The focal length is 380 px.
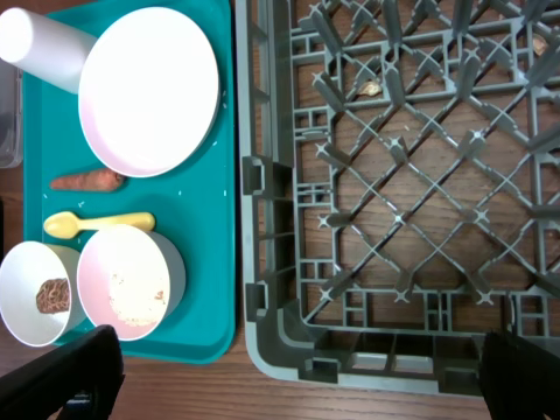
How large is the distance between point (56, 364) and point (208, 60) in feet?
1.213

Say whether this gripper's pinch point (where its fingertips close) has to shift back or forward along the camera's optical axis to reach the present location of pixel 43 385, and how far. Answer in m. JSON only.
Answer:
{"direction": "back", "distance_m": 0.025}

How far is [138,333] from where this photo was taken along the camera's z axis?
397 millimetres

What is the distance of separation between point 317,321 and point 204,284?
0.131 metres

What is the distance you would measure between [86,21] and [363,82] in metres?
0.361

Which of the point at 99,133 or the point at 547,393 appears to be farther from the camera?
the point at 99,133

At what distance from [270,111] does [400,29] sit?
0.422 ft

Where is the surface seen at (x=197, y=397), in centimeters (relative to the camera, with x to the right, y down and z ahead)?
(-9.0, 20.6, 42.1)

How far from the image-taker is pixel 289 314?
33.6 centimetres

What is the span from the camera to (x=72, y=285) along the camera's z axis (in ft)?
1.399

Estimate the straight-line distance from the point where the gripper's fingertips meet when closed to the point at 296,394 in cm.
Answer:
32.0

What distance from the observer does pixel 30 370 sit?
2.79 inches

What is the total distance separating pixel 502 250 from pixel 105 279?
0.401m

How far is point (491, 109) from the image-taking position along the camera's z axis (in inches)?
11.54

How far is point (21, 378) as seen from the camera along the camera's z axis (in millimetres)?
68

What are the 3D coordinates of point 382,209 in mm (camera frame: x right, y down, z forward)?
(94, 0, 341)

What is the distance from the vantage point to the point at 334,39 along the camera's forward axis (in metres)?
0.321

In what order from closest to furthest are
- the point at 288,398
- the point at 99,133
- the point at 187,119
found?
the point at 288,398 → the point at 187,119 → the point at 99,133

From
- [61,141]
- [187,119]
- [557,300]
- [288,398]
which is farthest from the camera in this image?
[61,141]

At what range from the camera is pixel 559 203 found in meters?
0.286

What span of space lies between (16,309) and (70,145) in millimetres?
209

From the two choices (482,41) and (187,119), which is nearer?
(482,41)

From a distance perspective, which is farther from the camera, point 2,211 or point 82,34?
point 2,211

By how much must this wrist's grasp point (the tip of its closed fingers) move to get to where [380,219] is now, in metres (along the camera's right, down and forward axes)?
(0.088, -0.025, 0.247)

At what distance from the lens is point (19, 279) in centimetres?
47.2

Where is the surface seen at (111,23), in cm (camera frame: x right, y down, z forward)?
(-20.4, -22.6, 46.6)

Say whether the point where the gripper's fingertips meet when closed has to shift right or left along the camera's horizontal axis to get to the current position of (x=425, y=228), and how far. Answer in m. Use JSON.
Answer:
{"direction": "right", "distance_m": 0.124}
